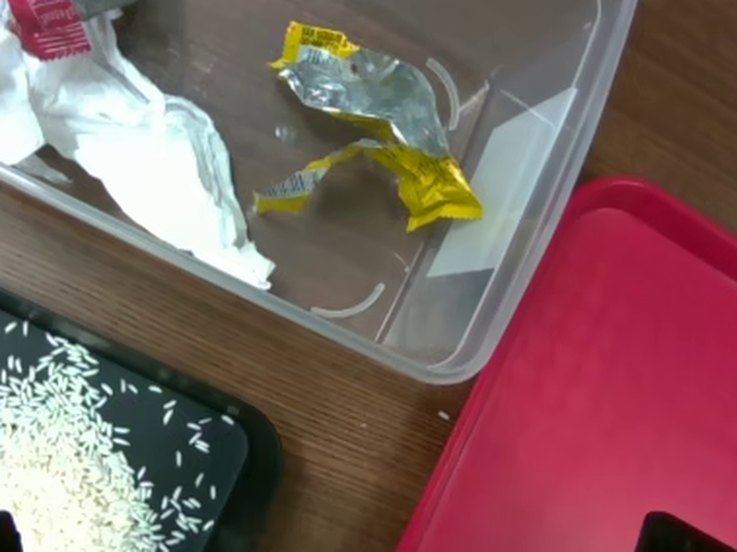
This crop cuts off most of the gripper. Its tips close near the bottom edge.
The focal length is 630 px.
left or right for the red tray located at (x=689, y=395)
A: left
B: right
B
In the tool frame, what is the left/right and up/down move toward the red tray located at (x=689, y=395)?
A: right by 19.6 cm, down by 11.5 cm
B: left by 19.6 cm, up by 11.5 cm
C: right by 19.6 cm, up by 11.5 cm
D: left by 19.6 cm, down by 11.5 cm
A
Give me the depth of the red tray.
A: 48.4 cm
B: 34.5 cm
B
